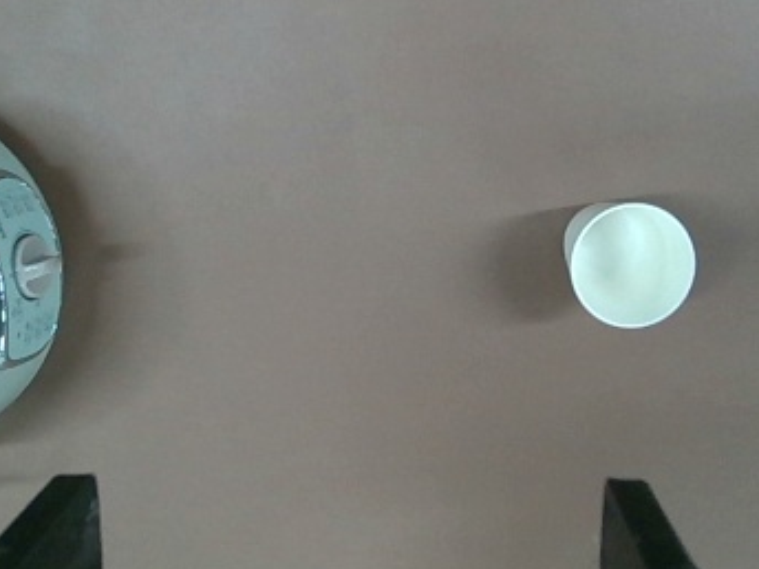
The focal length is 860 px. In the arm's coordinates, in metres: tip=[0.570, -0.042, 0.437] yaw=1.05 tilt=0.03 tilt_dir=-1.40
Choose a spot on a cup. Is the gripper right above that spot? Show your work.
Cup: at (629, 252)
Where the gripper would land: (402, 224)
Error right in the picture ≈ 0.152 m
Error up in the picture ≈ -0.018 m
Picture right, in the arm's axes = (cos(yaw), sin(yaw)) = (cos(1.05), sin(1.05)) = (0.498, 0.867)
Picture up, in the arm's axes = (-sin(yaw), cos(yaw)) = (-0.867, 0.498)
Move = error right × picture right + error up × picture up = 0.152 × (0.498, 0.867) + (-0.018) × (-0.867, 0.498) = (0.091, 0.123) m
New position = tip + move = (0.570, -0.042) + (0.091, 0.123) = (0.661, 0.081) m
Distance to move = √(0.091² + 0.123²) = 0.153 m
Lined up (within 0.02 m)? 0.153 ≥ 0.02, so no
